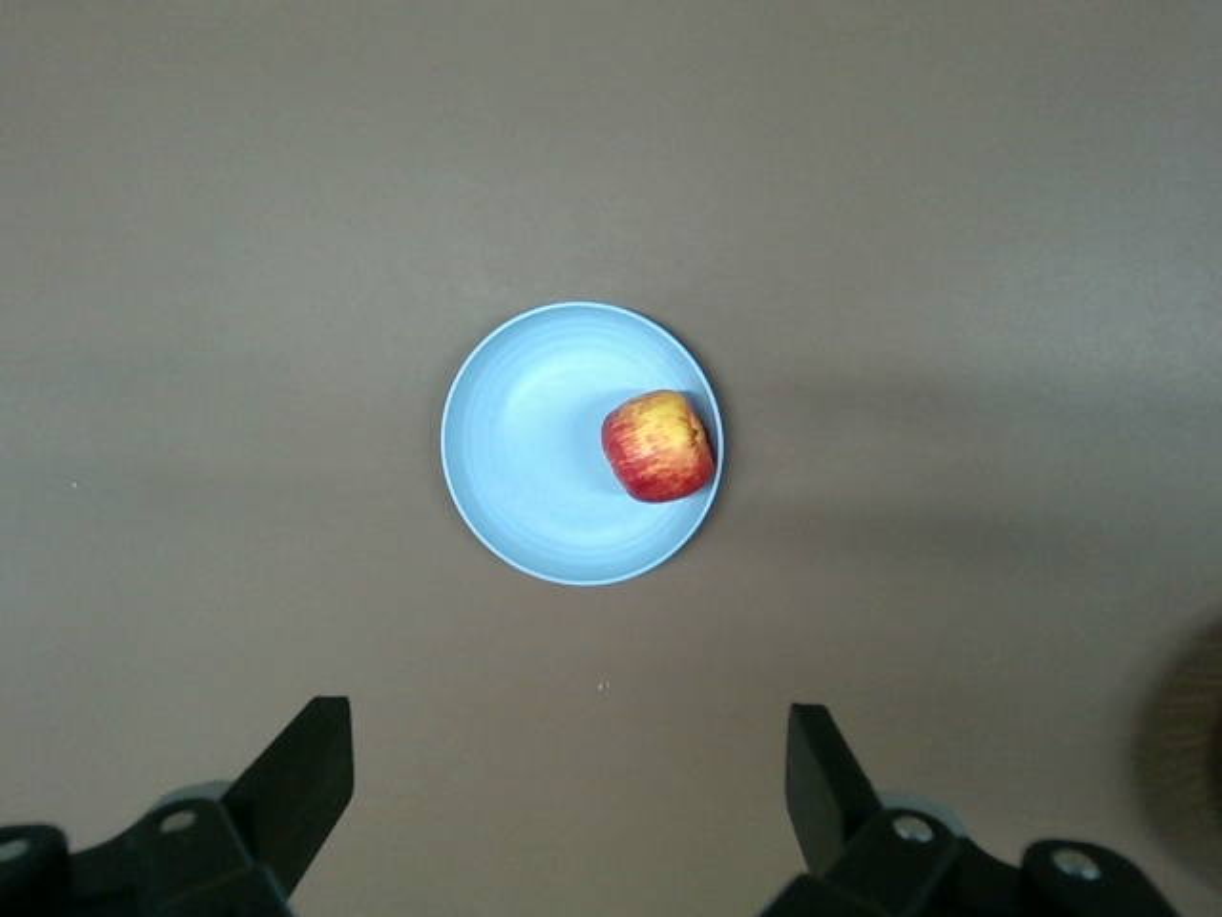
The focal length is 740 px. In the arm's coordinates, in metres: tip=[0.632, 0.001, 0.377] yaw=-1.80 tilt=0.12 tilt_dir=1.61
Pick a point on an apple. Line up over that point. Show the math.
Apple: pixel (655, 440)
Spot straight below the gripper: (656, 504)
Offset right in the image ≈ 0.000 m
Offset up in the image ≈ 0.043 m
Image right, in the arm's axes = (cos(yaw), sin(yaw)) = (cos(-1.80), sin(-1.80)) = (-0.227, -0.974)
Image up, in the arm's axes = (-sin(yaw), cos(yaw)) = (0.974, -0.227)
Move = offset right × image right + offset up × image up = 0.000 × (-0.227, -0.974) + 0.043 × (0.974, -0.227) = (0.042, -0.010) m
Target = tip + move = (0.632, 0.001) + (0.042, -0.010) = (0.674, -0.009) m
Length of the move = √(0.042² + (-0.010)²) = 0.043 m
Already lined up (within 0.02 m)? 0.043 ≥ 0.02, so no
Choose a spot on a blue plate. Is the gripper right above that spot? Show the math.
Blue plate: pixel (531, 482)
Spot straight below the gripper: (656, 504)
Offset right in the image ≈ -0.096 m
Offset up in the image ≈ 0.006 m
Image right, in the arm's axes = (cos(yaw), sin(yaw)) = (cos(-1.80), sin(-1.80)) = (-0.227, -0.974)
Image up, in the arm's axes = (-sin(yaw), cos(yaw)) = (0.974, -0.227)
Move = offset right × image right + offset up × image up = -0.096 × (-0.227, -0.974) + 0.006 × (0.974, -0.227) = (0.028, 0.092) m
Target = tip + move = (0.632, 0.001) + (0.028, 0.092) = (0.660, 0.093) m
Length of the move = √(0.028² + 0.092²) = 0.096 m
Lined up (within 0.02 m)? 0.096 ≥ 0.02, so no
